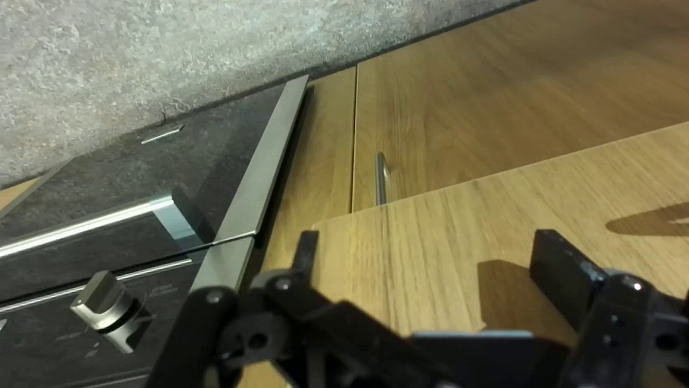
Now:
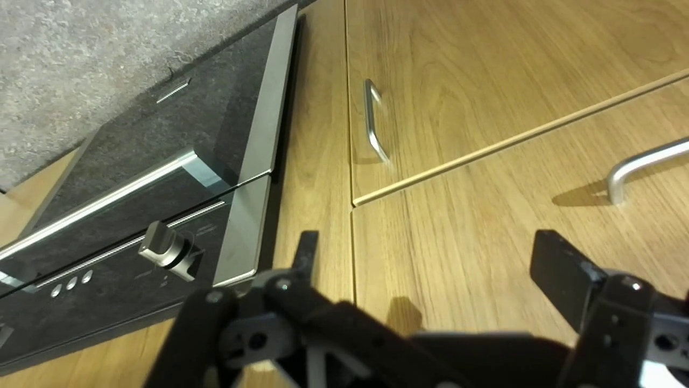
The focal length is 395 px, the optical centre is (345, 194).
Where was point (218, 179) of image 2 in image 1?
[192, 232]
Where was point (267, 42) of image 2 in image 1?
[270, 106]
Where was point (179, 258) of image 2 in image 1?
[120, 322]
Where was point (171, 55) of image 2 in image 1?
[168, 101]
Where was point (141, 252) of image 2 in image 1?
[74, 307]
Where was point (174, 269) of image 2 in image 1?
[110, 335]
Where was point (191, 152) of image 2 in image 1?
[168, 197]
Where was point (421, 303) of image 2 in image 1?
out of view
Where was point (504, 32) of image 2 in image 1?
[527, 130]
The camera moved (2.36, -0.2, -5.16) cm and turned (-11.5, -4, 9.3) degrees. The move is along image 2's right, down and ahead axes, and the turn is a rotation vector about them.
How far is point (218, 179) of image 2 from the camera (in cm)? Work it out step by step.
Match in image 1: (192, 232)
Lens distortion: small
Without the rotation = (192, 232) rotated by (11.5, 4, -9.3) degrees = (225, 174)
Parallax in x = 225 - 218 = 7 px, too small to triangulate
Depth ≈ 46.8 cm
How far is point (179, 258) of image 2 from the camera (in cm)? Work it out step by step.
Match in image 1: (120, 322)
Lens distortion: small
Without the rotation = (120, 322) rotated by (11.5, 4, -9.3) degrees = (180, 265)
Parallax in y = 265 - 258 = 7 px, too small to triangulate
Depth ≈ 41.4 cm
